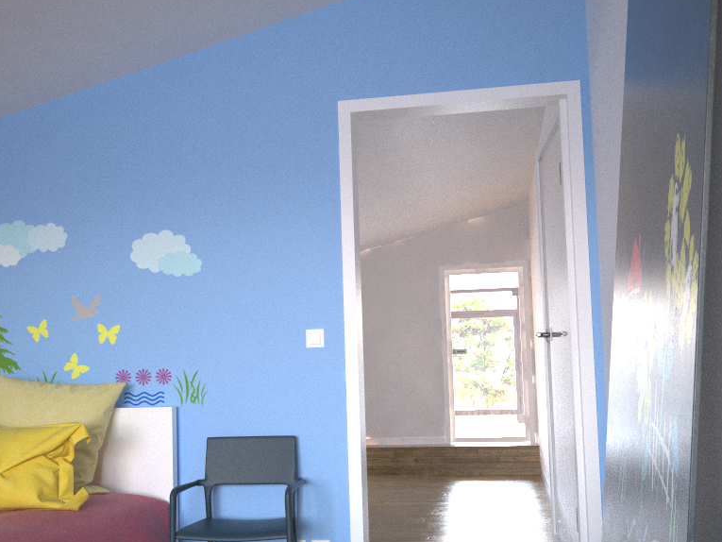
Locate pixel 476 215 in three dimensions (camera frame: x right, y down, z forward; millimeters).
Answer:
(1360, -649, 9948)

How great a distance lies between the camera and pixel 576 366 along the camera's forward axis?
3.50 meters

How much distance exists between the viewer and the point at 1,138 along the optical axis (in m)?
3.98

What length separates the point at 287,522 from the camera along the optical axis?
314cm

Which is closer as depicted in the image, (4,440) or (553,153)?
(4,440)

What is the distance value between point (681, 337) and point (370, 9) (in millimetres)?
2752

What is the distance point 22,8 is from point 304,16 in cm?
121

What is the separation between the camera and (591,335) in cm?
344

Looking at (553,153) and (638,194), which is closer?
(638,194)

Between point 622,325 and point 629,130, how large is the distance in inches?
19.0

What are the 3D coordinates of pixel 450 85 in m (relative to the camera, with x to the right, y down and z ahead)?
(0.39, -0.80, 3.65)

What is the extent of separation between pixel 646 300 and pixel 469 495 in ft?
21.1

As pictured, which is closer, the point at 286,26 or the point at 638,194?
the point at 638,194

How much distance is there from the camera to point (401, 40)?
12.2ft

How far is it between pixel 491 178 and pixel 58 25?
17.9 feet

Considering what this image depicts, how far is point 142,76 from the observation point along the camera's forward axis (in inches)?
153

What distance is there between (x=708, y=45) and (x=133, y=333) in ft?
9.81

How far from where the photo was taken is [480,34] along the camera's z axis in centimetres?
365

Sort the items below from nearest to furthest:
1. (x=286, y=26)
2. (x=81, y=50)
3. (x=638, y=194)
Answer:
(x=638, y=194)
(x=81, y=50)
(x=286, y=26)

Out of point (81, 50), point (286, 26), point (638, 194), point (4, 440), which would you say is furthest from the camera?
point (286, 26)

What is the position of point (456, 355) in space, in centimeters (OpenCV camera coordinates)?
(114, 102, 1002)

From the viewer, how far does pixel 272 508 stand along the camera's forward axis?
358 centimetres

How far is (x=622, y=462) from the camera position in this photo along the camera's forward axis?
188 centimetres
